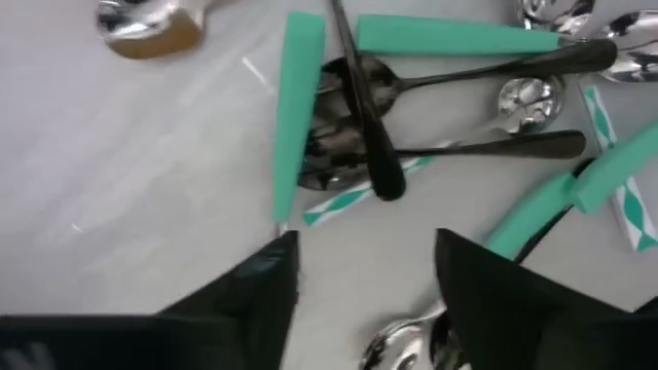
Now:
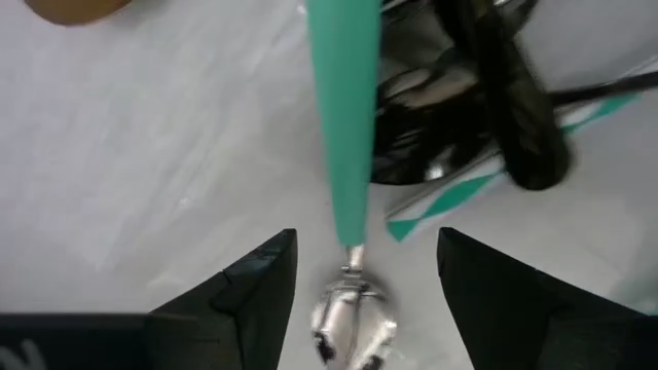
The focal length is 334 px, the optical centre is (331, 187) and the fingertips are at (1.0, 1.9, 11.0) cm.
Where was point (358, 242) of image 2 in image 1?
[284, 220]
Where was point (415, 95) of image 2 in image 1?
[328, 138]
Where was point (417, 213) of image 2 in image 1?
[322, 208]
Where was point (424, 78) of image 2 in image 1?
[333, 130]
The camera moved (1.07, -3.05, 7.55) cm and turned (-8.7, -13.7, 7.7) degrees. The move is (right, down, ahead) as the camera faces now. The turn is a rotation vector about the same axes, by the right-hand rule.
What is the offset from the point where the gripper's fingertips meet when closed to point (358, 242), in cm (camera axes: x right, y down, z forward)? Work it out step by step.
Match in image 1: (284, 220)
Lens distortion: small
With the camera's turn undone = (284, 220) rotated by (8.7, 13.7, -7.7) degrees = (366, 170)
Shift in y = 170 - 242 = -72 px
Pixels from centre = 170 - 187 = -17 px
Depth = (focal length * move down - pixels from centre * move ahead) / shift = (334 * (-3.05) - (-17) * 7.55) / (-72) = (-1018.7 - (-128.35)) / (-72) = -890.35 / (-72) = 12.4 cm
Right of the camera = (x - centre x) * depth / focal length = (358 - 331) * 12.4 / 334 = 1.0 cm
Down from the camera = (y - centre y) * depth / focal length = (242 - 187) * 12.4 / 334 = 2.0 cm
Offset = (right, down, depth) - fingertips = (1.0, 2.0, 12.4) - (1.0, 1.9, 11.0) = (0.0, 0.1, 1.4) cm
Is that point where the fingertips would close? maybe
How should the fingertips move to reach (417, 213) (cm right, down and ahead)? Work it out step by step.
Match in image 1: (322, 208)
Lens distortion: small
With the camera's turn undone = (322, 208) rotated by (8.7, 13.7, -7.7) degrees = (402, 153)
Shift in y = 153 - 213 = -60 px
Pixels from centre = 153 - 187 = -34 px
Depth = (focal length * move down - pixels from centre * move ahead) / shift = (334 * (-3.05) - (-34) * 7.55) / (-60) = (-1018.7 - (-256.7)) / (-60) = -762 / (-60) = 12.7 cm
Right of the camera = (x - centre x) * depth / focal length = (417 - 331) * 12.7 / 334 = 3.3 cm
Down from the camera = (y - centre y) * depth / focal length = (213 - 187) * 12.7 / 334 = 1.0 cm
Offset = (right, down, depth) - fingertips = (3.3, 1.0, 12.7) - (1.0, 1.9, 11.0) = (2.3, -0.9, 1.7) cm
Is that point where the fingertips would close? no
